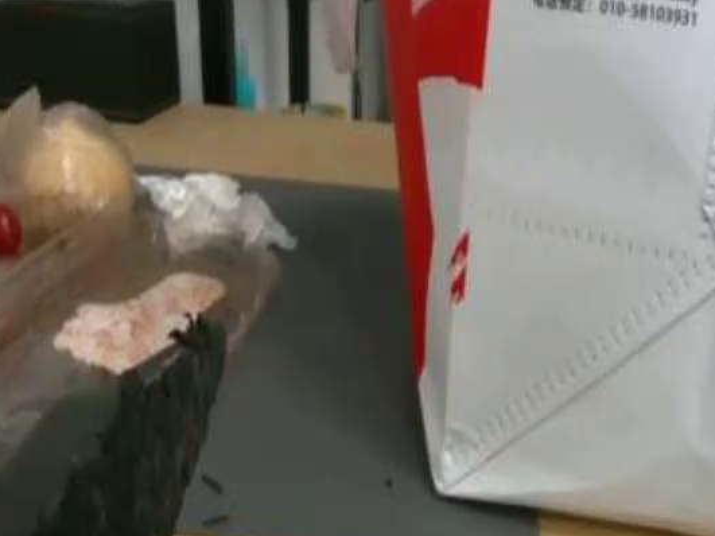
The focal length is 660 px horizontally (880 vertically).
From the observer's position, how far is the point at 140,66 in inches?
31.67

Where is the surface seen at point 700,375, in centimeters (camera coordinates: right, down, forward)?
(12.9, 3.0, 23.0)

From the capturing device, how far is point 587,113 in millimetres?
234

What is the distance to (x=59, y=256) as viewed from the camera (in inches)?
17.08

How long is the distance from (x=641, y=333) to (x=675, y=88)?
2.66 inches

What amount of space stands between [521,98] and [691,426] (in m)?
0.114

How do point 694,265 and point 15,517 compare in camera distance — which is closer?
point 15,517

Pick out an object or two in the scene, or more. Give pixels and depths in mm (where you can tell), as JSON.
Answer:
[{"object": "small beige-filled plastic bag", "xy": [66, 170], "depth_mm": 511}, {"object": "crumpled tissue", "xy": [202, 202], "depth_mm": 507}, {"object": "clear clamshell tray", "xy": [28, 302]}]

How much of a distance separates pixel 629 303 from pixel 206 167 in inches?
20.43

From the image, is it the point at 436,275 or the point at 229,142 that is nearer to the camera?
the point at 436,275

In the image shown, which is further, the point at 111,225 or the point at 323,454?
the point at 111,225

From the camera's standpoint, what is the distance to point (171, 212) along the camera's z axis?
1.651 ft

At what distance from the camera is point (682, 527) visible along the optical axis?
247 mm

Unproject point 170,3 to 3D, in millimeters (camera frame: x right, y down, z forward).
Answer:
(-225, -243, 871)

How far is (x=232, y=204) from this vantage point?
1.663ft

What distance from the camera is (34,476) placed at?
0.087m

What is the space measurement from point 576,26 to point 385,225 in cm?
33.5

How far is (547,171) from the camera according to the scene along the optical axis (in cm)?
24.3
